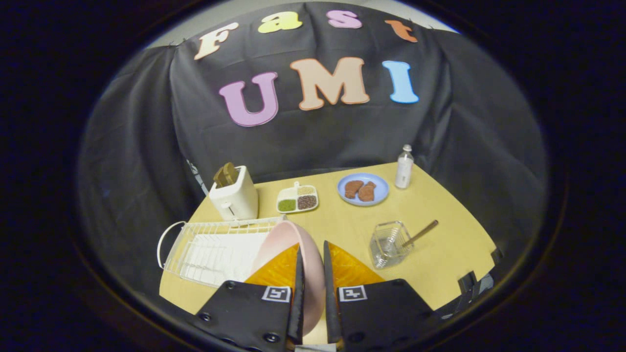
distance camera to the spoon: 24.6 centimetres
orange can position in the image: no orange can visible
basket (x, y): x=389, y=242
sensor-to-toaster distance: 44.3 centimetres
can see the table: 1
